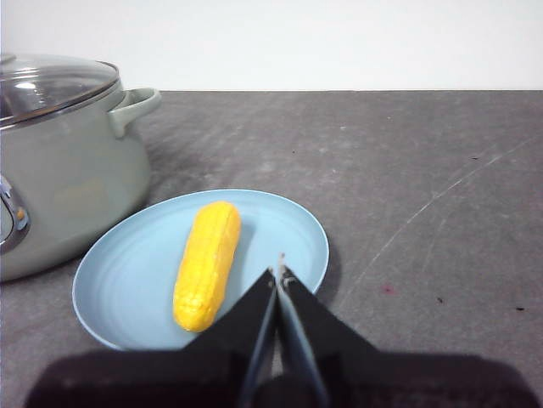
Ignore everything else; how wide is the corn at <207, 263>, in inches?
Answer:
approx. 1.5 in
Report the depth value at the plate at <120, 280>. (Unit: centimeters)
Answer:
approx. 31.4 cm
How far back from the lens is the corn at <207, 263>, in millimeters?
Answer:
approx. 277 mm
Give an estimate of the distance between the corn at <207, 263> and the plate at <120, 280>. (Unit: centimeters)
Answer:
approx. 8.9 cm
